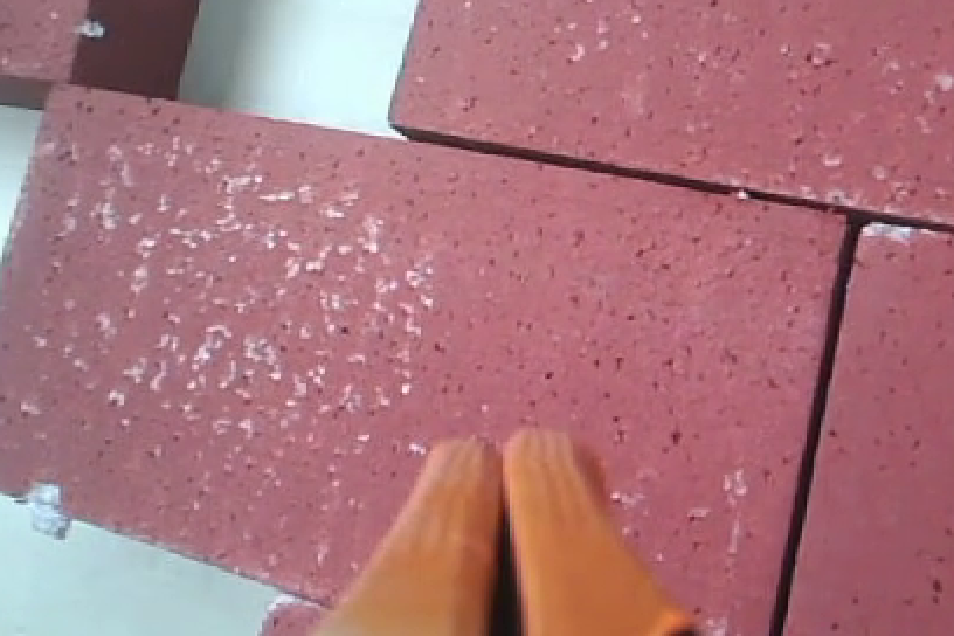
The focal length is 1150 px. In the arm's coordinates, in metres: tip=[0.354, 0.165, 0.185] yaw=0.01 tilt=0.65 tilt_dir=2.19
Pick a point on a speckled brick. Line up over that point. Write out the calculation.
Speckled brick: at (356, 314)
Going straight down, the gripper lands at: (766, 463)
Offset right in the image ≈ -0.107 m
Offset up in the image ≈ 0.035 m
Image right, in the arm's axes = (cos(yaw), sin(yaw)) = (cos(0.01), sin(0.01)) = (1.000, 0.010)
Image up, in the arm's axes = (-sin(yaw), cos(yaw)) = (-0.010, 1.000)
Move = offset right · image right + offset up · image up = -0.107 · (1.000, 0.010) + 0.035 · (-0.010, 1.000) = (-0.107, 0.034) m
Target = tip + move = (0.354, 0.165) + (-0.107, 0.034) = (0.247, 0.199) m
Length of the move = √((-0.107)² + 0.034²) = 0.112 m
Lined up before the move (within 0.02 m)? 0.112 ≥ 0.02, so no
